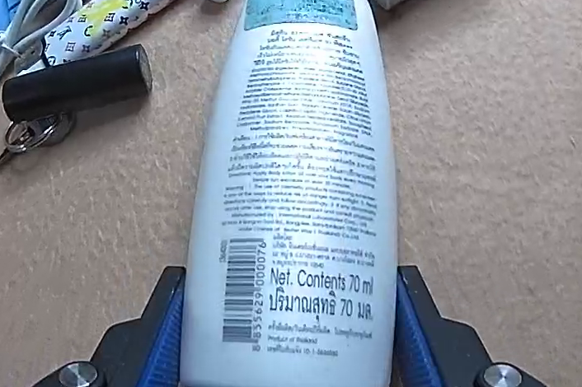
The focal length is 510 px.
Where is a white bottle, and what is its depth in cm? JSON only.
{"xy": [293, 235], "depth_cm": 10.1}
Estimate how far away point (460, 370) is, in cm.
8.0
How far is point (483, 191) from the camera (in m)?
0.13
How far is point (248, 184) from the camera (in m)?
0.11
